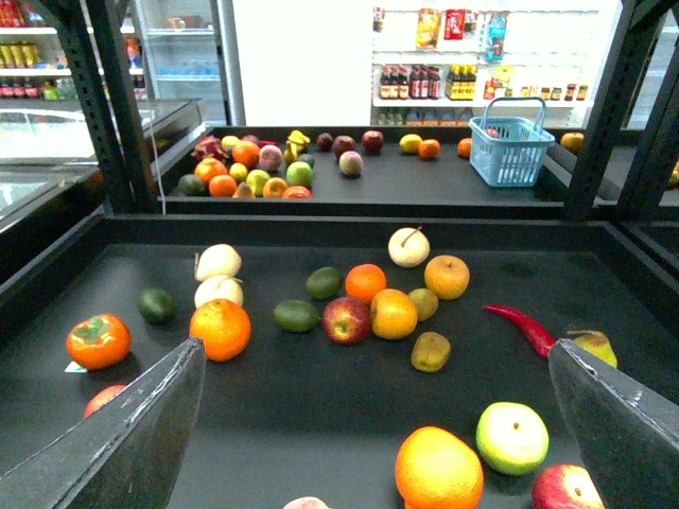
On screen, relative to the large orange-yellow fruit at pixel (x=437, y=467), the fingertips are higher.
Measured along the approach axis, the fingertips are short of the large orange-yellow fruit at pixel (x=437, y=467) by 19.7 centimeters.
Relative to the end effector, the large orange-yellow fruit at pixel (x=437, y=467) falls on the right.
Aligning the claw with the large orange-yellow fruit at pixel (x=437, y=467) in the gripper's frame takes 9.4 centimeters right and 33.9 centimeters down.
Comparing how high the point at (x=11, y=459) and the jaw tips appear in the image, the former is lower.
